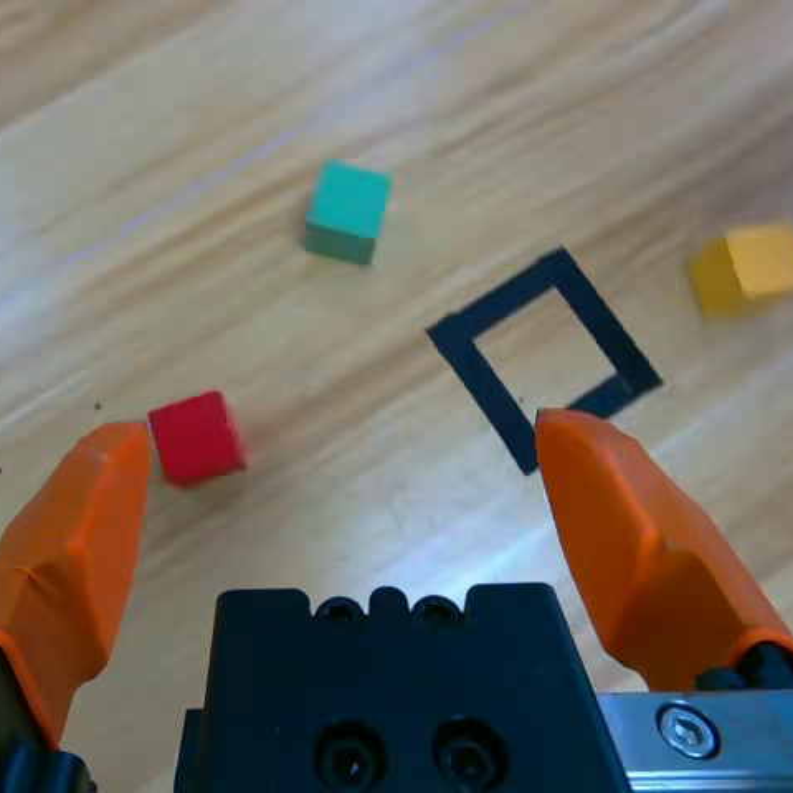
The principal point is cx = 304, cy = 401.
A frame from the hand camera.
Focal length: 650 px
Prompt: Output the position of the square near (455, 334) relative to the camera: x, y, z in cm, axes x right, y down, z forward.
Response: [9.0, -4.0, 38.8]

